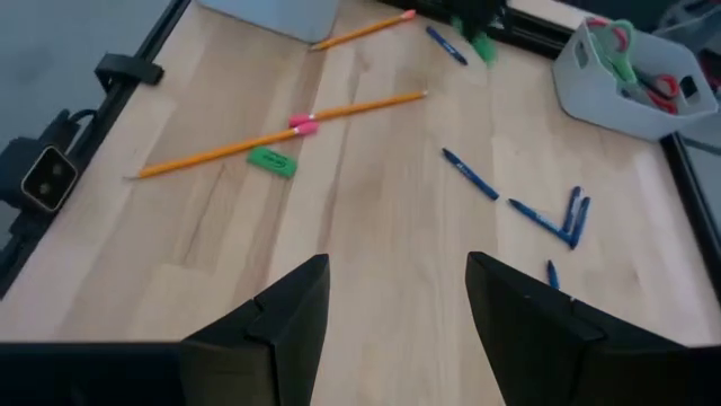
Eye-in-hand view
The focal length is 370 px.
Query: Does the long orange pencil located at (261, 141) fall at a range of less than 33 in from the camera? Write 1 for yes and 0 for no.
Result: 1
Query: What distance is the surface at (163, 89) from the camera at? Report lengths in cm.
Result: I'd say 38.9 cm.
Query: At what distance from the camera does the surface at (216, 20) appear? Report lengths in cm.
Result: Approximately 45.5 cm.
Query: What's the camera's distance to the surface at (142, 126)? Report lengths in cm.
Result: Close to 36.3 cm.
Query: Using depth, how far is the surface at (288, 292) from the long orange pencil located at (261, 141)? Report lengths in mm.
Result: Best guess: 330 mm.
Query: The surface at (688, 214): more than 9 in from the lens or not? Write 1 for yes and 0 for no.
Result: 1
